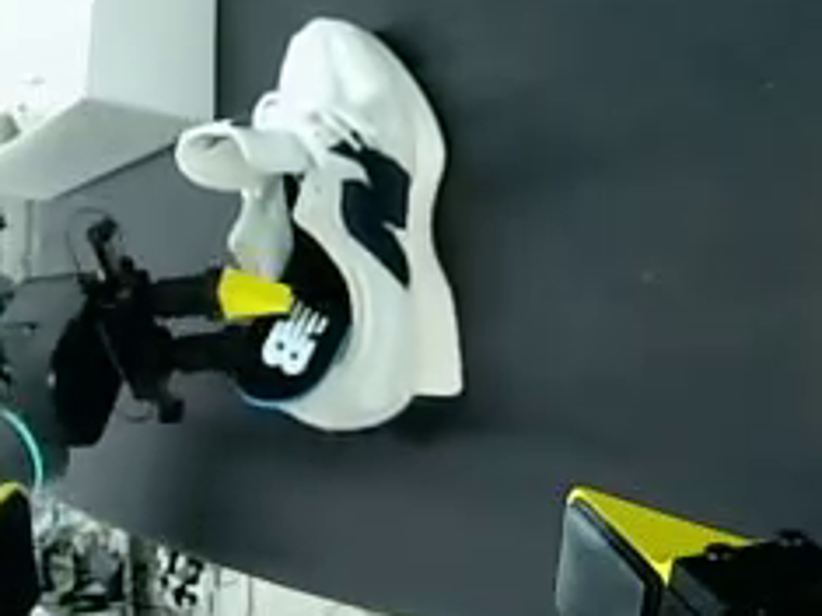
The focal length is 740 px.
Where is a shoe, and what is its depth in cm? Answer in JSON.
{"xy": [334, 166], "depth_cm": 44.6}
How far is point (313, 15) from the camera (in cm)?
60.5
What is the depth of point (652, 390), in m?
0.37
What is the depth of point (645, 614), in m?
0.09
